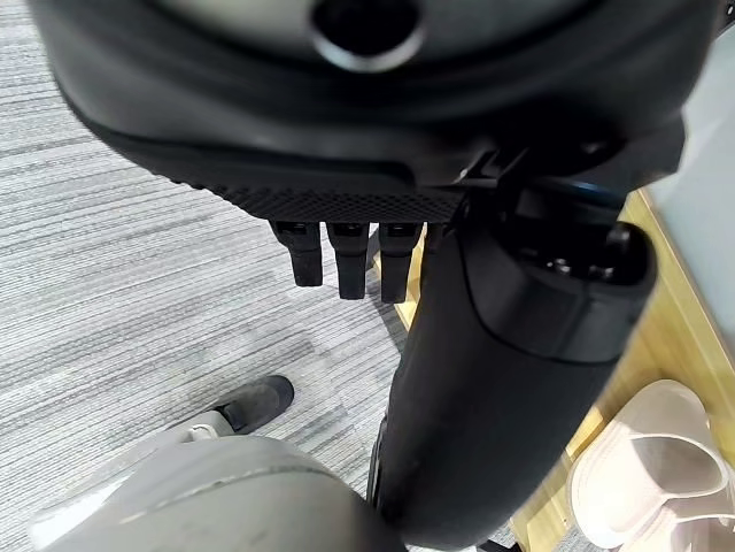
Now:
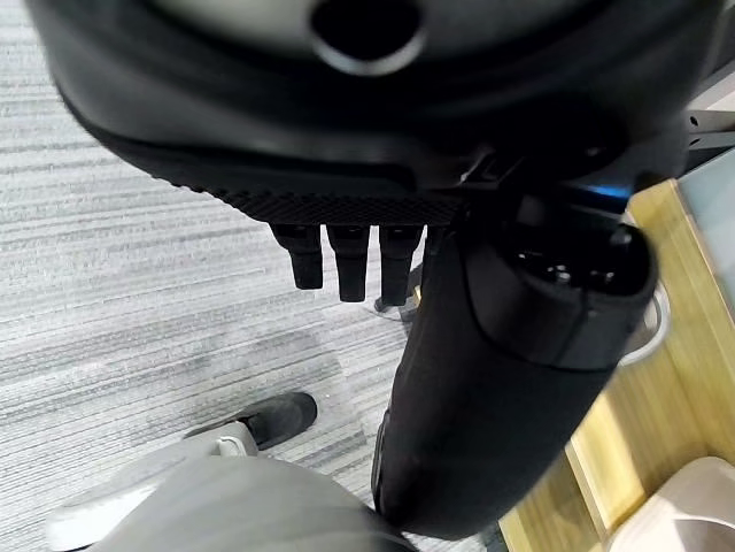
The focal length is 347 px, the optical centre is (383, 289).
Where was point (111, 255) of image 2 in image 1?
[57, 263]
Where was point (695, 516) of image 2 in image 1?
[650, 434]
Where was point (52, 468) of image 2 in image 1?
[32, 482]
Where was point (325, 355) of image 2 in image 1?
[296, 336]
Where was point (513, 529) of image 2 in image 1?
hidden
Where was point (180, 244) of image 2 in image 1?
[127, 242]
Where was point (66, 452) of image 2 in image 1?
[43, 464]
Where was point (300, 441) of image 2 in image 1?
[281, 421]
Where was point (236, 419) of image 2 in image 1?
[210, 408]
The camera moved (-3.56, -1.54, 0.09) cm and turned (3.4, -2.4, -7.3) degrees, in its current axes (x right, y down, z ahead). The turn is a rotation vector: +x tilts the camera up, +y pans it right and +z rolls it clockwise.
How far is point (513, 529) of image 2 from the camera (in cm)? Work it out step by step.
Match in image 1: hidden, so can't triangulate
Depth by eye: about 56.2 cm
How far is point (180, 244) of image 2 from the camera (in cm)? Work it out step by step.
Match in image 1: (127, 242)
Lens distortion: small
Without the rotation = (127, 242) rotated by (-3.4, 2.4, 7.3) degrees = (157, 234)
Shift in x = 157 - 180 = -23 px
Pixels from centre = 157 - 383 = -226 px
Depth = (focal length * move right - pixels from centre * move ahead) / shift = (347 * (-3.56) - (-226) * 0.09) / (-23) = (-1235.32 - (-20.34)) / (-23) = -1214.98 / (-23) = 52.8 cm
